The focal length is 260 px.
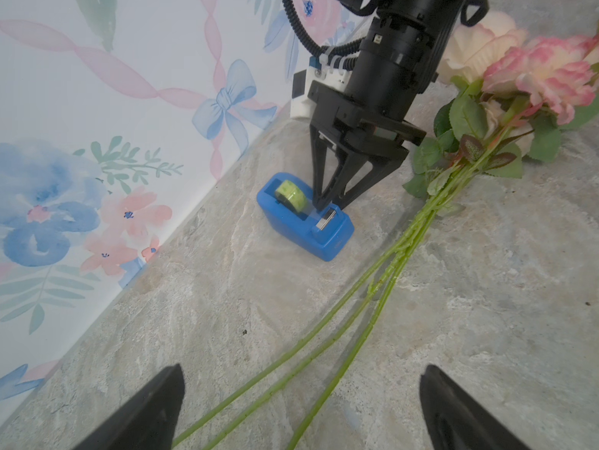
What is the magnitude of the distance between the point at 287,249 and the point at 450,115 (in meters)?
0.220

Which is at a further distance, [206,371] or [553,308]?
[206,371]

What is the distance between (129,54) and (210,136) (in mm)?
145

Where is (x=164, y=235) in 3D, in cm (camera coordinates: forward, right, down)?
(44.5, -23.2, 1.8)

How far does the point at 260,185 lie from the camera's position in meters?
0.409

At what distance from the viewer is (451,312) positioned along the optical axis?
21.7 cm

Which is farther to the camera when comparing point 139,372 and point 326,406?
point 139,372

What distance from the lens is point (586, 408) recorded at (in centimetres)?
16.1

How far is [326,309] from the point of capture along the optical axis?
26.1cm

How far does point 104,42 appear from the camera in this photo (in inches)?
12.87

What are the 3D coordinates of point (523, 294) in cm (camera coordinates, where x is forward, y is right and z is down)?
(20.5, 18.1, 5.3)

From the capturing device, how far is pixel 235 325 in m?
0.293

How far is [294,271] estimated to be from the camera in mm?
300

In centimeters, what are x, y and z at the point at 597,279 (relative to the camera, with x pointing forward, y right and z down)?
(19.2, 22.6, 3.9)

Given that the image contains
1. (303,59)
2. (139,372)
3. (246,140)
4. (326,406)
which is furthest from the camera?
(303,59)

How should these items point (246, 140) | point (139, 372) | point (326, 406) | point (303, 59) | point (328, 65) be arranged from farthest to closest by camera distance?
point (303, 59), point (246, 140), point (139, 372), point (328, 65), point (326, 406)

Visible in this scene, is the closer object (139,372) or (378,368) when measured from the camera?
(378,368)

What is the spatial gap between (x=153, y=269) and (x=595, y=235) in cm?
50.9

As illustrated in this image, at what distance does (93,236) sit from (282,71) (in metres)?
0.425

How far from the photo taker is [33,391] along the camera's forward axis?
374 mm

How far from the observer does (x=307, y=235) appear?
0.284 meters

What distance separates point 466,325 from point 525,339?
0.038 m

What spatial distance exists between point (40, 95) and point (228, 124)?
0.242 m
